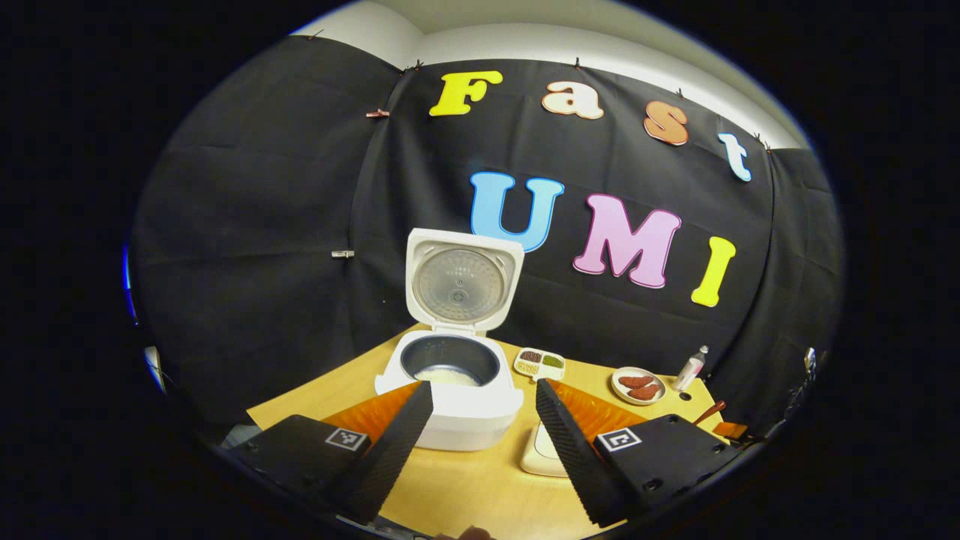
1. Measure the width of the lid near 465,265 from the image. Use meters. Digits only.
0.241
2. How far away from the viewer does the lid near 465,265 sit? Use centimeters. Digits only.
49.8
